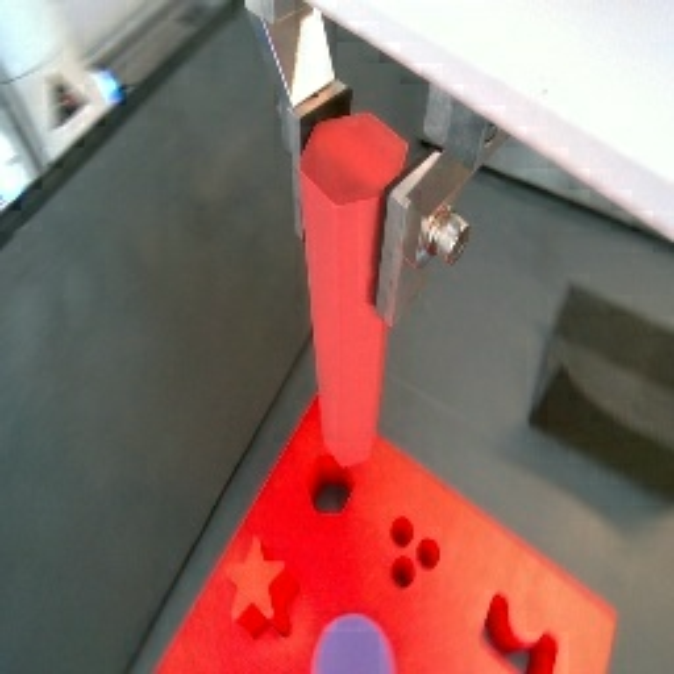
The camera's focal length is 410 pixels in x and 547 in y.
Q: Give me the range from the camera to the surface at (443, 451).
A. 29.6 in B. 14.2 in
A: B.
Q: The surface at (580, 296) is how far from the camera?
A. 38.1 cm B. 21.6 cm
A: A.
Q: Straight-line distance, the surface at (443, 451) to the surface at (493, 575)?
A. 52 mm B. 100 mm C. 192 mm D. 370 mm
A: B.
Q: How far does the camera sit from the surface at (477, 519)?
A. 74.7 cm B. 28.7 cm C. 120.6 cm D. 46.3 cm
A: B.
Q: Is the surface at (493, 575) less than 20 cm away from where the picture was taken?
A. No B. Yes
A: A.
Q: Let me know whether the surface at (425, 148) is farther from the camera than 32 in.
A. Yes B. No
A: B.
